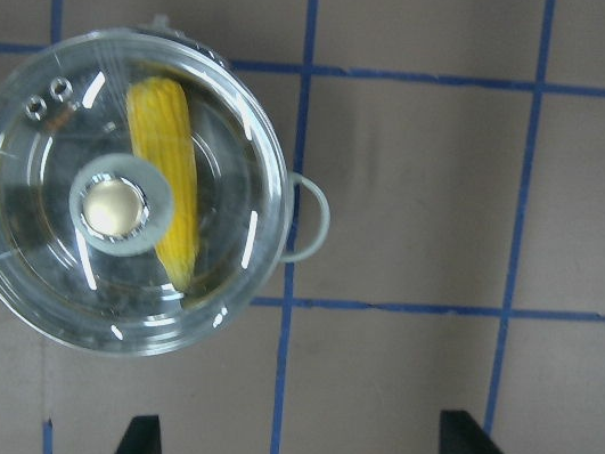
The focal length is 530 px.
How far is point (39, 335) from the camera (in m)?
0.553
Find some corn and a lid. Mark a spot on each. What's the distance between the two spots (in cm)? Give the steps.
Corn: pixel (158, 119), depth: about 42.6 cm
Lid: pixel (125, 199), depth: about 34.1 cm
Offset in the image plane: about 7.1 cm
Depth offset = 42.6 - 34.1 = 8.5 cm
Straight-line distance = sqrt(offset in the image plane^2 + depth offset^2) = sqrt(7.1^2 + 8.5^2) = 11.1 cm
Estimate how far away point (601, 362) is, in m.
0.588
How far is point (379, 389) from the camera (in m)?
0.580
